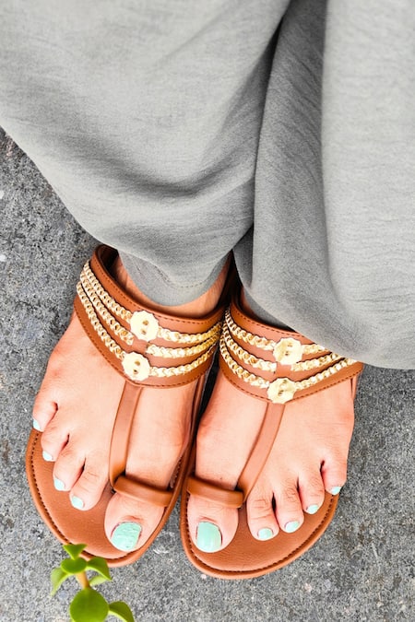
Query: Any idea how wide the sandal ankle strap at [142, 330] is? (in centimetres) Number only.
Result: 4.0
Query: From this photo, how wide is the gold braided trim at [130, 335]? (in centimetres) Number only.
Result: 0.6
Query: What's the brown leather sandal at [139, 368]'s width? (in centimetres) Number only.
Result: 9.5
